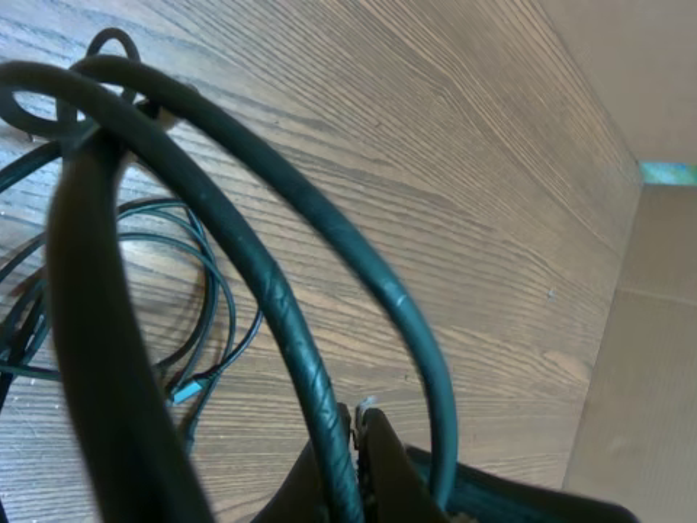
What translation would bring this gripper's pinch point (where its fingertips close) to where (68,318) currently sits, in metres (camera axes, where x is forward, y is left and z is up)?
(-0.040, 0.034, 0.027)

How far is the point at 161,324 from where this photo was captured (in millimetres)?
288

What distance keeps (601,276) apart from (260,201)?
27.90 inches

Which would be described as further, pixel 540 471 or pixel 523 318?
pixel 540 471

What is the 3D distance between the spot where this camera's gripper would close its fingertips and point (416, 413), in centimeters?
42.1

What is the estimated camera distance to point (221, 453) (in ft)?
1.096

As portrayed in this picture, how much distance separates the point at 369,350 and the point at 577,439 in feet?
2.126

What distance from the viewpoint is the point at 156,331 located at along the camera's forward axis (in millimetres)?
287

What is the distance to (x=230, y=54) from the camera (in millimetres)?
288

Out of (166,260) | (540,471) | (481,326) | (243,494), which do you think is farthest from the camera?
(540,471)

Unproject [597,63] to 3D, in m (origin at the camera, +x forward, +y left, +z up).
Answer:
(0.597, -0.322, 0.256)

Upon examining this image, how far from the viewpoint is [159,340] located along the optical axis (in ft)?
0.948

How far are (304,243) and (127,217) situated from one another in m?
0.127

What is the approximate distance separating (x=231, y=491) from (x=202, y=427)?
0.063 m

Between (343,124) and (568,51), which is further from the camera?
(568,51)

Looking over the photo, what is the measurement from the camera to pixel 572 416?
0.836 meters

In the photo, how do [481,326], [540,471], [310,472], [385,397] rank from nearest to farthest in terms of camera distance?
[310,472], [385,397], [481,326], [540,471]

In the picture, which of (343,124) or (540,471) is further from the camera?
(540,471)

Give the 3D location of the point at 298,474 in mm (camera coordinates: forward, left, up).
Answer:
(65, 7, -30)

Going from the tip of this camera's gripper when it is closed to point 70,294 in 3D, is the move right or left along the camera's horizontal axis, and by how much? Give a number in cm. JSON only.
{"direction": "left", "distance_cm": 3.5}

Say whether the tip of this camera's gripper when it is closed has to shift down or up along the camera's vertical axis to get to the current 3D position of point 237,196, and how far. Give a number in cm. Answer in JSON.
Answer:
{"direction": "up", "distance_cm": 7.6}

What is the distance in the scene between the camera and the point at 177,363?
30.0 centimetres

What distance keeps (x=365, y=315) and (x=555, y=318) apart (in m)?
0.419

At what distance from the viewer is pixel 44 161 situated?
22.8 centimetres

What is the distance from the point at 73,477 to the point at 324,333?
0.189m

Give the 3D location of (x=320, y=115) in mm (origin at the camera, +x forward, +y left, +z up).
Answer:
(342, 20, 105)

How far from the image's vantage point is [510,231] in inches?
22.17
